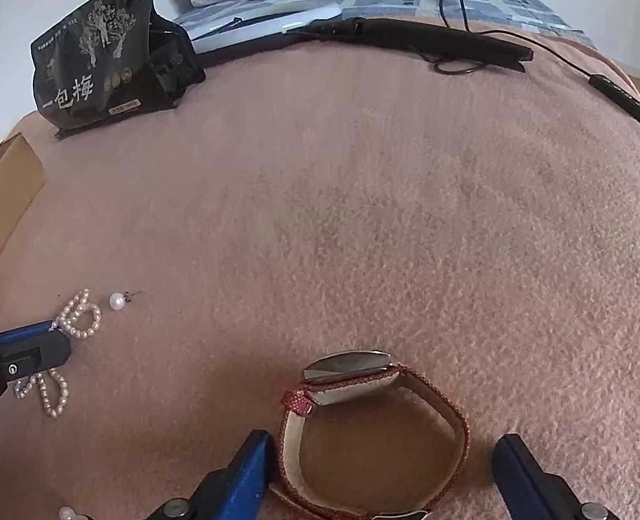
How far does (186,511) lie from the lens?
0.065m

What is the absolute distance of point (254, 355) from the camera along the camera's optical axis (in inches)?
5.41

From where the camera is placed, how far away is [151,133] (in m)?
0.288

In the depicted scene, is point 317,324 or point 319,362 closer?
point 319,362

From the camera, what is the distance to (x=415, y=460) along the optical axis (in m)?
0.103

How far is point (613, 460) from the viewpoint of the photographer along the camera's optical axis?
8.4 centimetres

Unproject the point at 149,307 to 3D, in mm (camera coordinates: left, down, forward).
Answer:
(82, 19, 163)

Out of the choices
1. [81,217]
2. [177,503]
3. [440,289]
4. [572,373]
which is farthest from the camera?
[81,217]

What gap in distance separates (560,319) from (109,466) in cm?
19.8

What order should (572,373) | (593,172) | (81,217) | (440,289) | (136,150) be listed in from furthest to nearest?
(136,150) > (81,217) > (593,172) > (440,289) > (572,373)

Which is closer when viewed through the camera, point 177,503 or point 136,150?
point 177,503

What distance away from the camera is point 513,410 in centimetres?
10.6

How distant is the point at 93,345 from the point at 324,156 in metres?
0.160

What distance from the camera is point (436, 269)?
0.146 meters

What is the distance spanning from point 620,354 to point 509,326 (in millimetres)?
52

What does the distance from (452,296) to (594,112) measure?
233mm

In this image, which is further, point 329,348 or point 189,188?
point 189,188

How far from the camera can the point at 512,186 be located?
172mm

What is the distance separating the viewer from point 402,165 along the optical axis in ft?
0.631

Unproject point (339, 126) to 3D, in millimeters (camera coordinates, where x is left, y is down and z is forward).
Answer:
(-10, -87, 229)

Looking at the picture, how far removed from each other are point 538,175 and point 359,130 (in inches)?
4.29

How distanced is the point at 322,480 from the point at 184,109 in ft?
1.037

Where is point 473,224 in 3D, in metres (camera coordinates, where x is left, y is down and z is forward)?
(-0.069, -0.018, 0.158)
